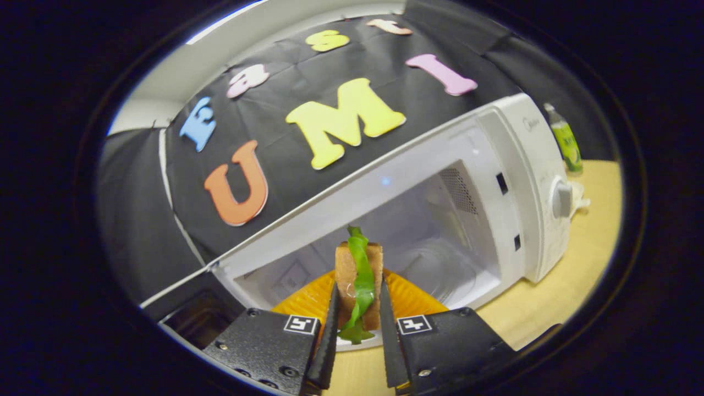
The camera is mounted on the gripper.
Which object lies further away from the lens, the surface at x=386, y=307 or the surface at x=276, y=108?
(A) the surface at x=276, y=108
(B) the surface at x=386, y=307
(A) the surface at x=276, y=108
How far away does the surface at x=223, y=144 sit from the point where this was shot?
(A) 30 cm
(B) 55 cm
(B) 55 cm
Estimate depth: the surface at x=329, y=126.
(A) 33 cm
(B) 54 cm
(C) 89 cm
(B) 54 cm
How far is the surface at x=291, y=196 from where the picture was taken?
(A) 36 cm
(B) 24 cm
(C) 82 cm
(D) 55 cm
(D) 55 cm
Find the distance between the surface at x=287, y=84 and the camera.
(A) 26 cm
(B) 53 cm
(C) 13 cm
(B) 53 cm
